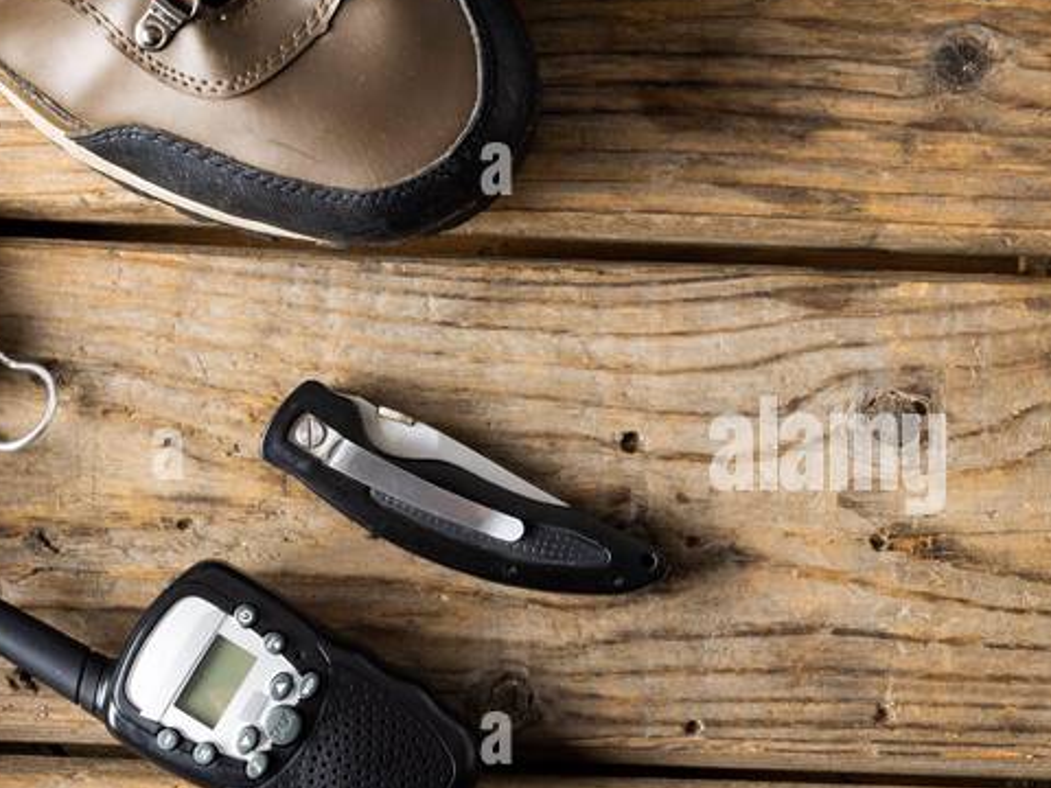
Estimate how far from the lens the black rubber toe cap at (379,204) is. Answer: Its depth is about 67.6 cm.
